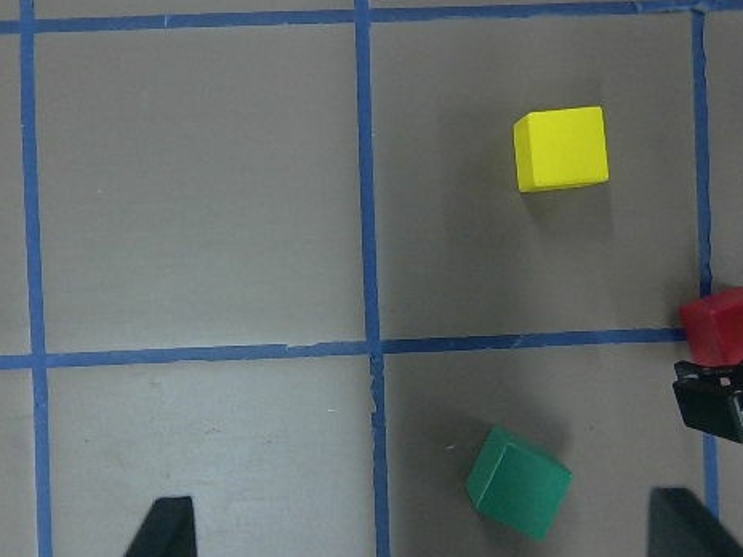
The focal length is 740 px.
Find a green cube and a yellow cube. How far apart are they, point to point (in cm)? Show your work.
Green cube: pixel (519, 484), depth ≈ 48.3 cm
Yellow cube: pixel (558, 143), depth ≈ 48.5 cm
Difference in the image plane ≈ 22.4 cm
Depth difference = 48.5 − 48.3 = 0.2 cm
Total distance = √(difference in the image plane² + depth difference²) = √(22.4² + 0.2²) = 22.4 cm
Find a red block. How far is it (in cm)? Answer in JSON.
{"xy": [740, 324], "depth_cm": 48.7}
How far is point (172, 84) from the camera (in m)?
0.531
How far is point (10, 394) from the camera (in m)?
0.527
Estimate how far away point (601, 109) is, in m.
0.487
